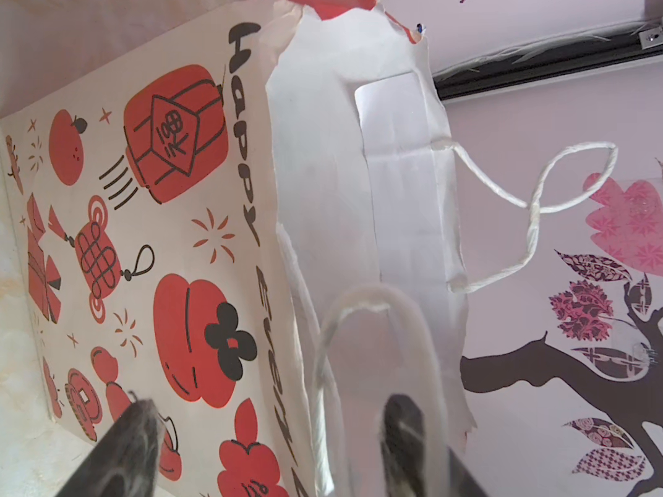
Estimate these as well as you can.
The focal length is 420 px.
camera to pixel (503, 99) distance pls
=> 837 mm
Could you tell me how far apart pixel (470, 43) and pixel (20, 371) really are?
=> 829 mm
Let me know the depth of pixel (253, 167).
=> 122 mm
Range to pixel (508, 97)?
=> 832 mm
